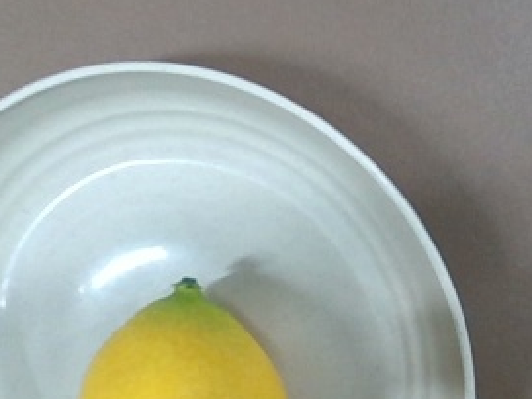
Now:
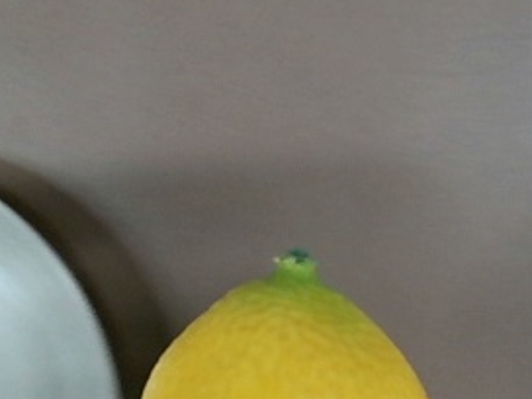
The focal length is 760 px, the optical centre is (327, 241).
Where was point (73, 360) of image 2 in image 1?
[363, 258]
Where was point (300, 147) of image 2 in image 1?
out of view
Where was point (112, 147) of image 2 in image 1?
out of view
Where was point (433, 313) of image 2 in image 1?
out of view
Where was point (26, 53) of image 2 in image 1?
out of view
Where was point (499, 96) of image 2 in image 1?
out of view
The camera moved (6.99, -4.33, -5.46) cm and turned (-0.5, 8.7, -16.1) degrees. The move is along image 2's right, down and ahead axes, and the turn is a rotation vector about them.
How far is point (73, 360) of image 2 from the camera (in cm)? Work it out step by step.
Same point in image 1: (363, 258)
Lens distortion: small
Corrected for the turn = (363, 258) rotated by (0.5, -8.7, 16.1) degrees = (244, 245)
Parallax in x = 244 - 73 = 171 px
Pixels from centre = 244 - 327 = -83 px
Depth = (focal length * move right - pixels from centre * move ahead) / parallax = (760 * 6.99 - (-83) * (-5.46)) / 171 = (5312.4 - 453.18) / 171 = 4859.22 / 171 = 28.4 cm
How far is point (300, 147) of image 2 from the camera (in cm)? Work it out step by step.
Same point in image 1: out of view, so can't triangulate
Depth by eye ~ 28.1 cm
